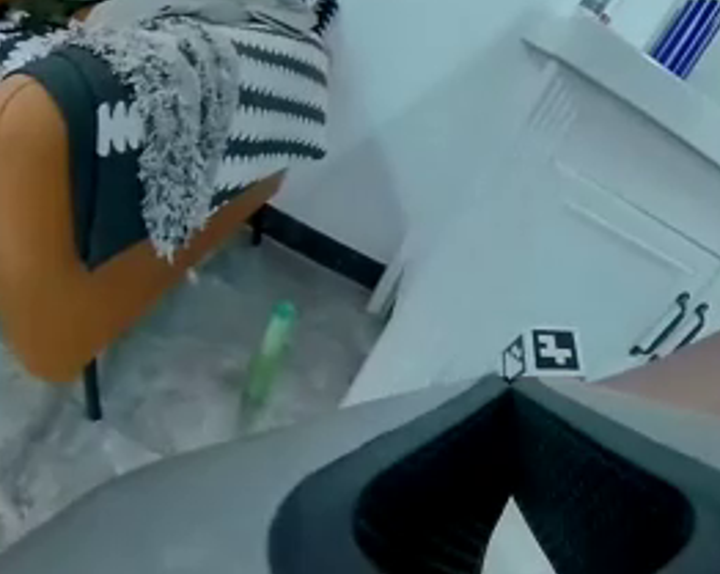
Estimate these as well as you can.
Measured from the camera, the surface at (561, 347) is 422mm away.
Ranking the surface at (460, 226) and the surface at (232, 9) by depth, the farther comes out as the surface at (232, 9).
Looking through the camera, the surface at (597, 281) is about 461mm away.
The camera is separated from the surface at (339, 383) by 919mm.
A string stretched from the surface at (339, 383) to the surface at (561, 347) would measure 574mm.
